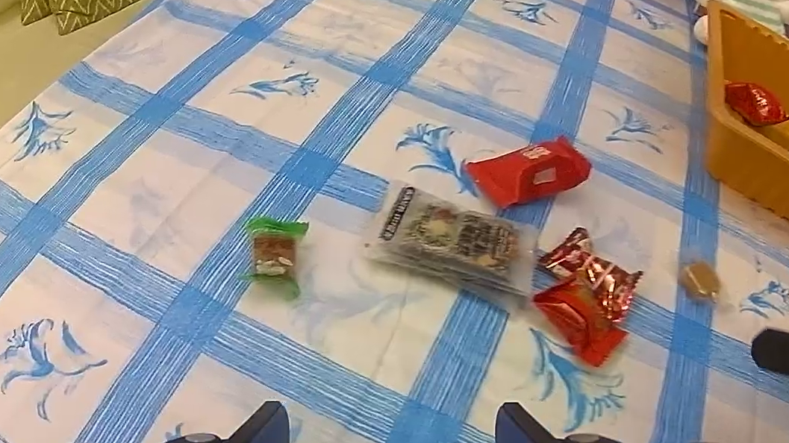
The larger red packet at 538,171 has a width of 3.1 centimeters.
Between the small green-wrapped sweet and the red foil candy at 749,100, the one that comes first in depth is the small green-wrapped sweet.
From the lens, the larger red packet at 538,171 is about 30.4 centimeters away.
